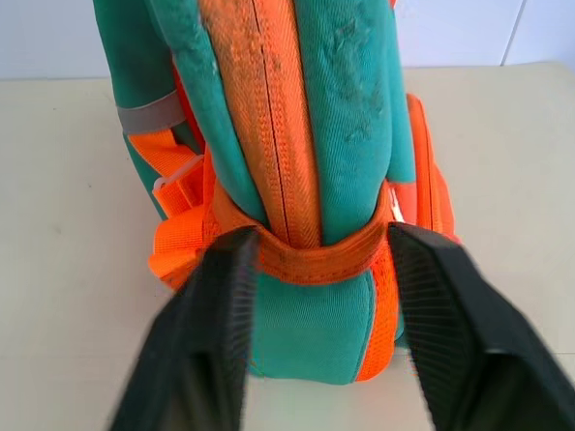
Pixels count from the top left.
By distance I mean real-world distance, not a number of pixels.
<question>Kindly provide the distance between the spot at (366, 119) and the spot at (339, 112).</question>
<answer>Straight line: 0.7 cm.</answer>
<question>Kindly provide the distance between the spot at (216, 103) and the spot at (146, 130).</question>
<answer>Straight line: 12.5 cm.</answer>
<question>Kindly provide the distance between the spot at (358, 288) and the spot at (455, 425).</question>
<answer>Straight line: 4.8 cm.</answer>
